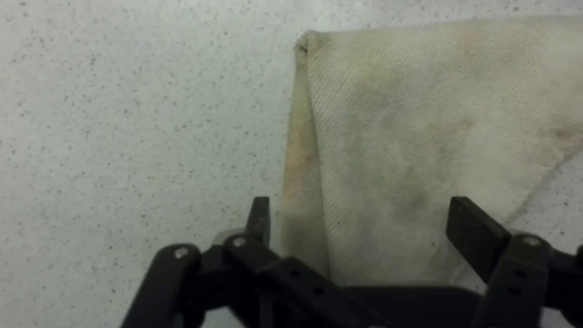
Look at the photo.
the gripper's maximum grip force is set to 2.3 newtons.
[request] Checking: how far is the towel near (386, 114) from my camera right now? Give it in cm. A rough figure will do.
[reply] approximately 19 cm
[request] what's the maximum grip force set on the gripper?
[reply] it's set to 2.3 newtons.
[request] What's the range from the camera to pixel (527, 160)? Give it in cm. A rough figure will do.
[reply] approximately 18 cm
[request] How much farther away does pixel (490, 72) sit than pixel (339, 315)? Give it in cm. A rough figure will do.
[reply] approximately 11 cm
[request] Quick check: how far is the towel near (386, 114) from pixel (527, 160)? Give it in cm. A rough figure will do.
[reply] approximately 8 cm
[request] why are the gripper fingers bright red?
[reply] they aren't red, the gripper fingers are black.
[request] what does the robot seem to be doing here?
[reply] handling or folding a cloth
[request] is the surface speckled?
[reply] yes, it's a pale surface with small dark specks all over.
